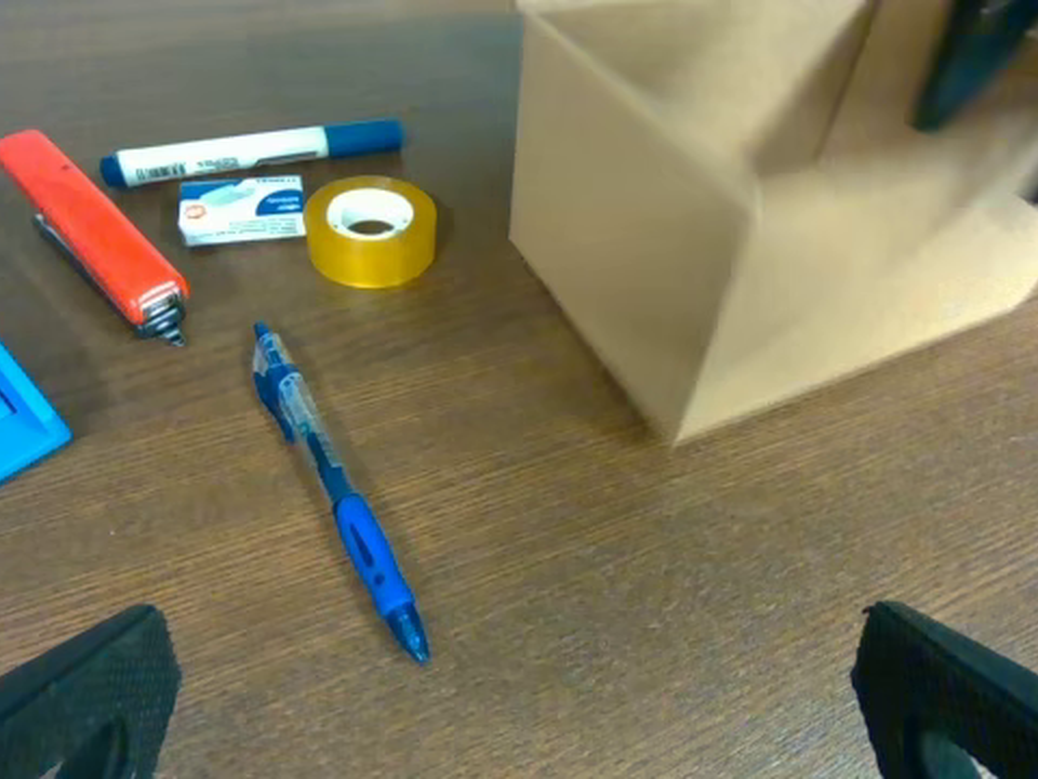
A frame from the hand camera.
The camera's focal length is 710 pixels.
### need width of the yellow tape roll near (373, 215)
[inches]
2.1 in

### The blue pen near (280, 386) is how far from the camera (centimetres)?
25.1 cm

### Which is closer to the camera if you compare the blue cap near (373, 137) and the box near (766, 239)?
the box

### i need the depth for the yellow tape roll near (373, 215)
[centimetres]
31.5 cm

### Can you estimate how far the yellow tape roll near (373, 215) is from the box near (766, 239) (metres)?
0.185 m

